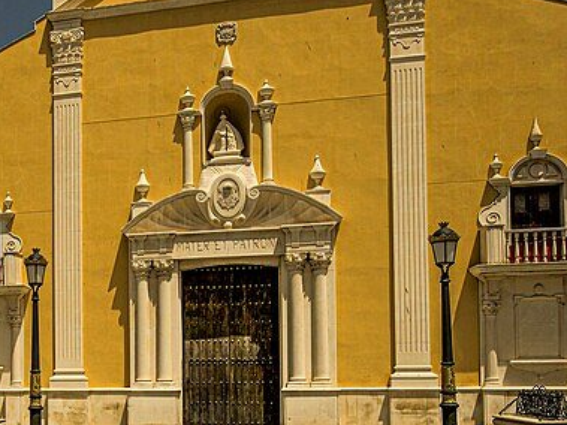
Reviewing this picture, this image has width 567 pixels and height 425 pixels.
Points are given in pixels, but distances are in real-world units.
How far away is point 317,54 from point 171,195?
5.24m

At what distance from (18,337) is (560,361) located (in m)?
13.5

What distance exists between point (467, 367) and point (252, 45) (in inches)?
381

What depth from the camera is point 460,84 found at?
23725 mm

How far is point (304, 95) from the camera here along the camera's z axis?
2427 cm

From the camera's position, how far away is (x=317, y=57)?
24.3m

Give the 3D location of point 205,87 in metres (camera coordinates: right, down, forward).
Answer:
(-2.10, -3.33, 24.64)

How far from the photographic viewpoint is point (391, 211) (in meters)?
23.6

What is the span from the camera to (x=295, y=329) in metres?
23.2

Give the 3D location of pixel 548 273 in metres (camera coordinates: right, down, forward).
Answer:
(5.94, 1.36, 22.49)

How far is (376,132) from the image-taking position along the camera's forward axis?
78.5ft

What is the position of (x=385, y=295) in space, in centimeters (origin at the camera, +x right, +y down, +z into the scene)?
(239, 201, 2337)

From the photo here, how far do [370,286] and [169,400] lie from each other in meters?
5.71

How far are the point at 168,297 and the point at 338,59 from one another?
7.49 metres

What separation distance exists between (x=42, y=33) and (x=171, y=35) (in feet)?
12.5

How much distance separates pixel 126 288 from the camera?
24160 millimetres

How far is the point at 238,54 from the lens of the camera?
24.6 metres

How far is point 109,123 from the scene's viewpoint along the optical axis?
2493cm
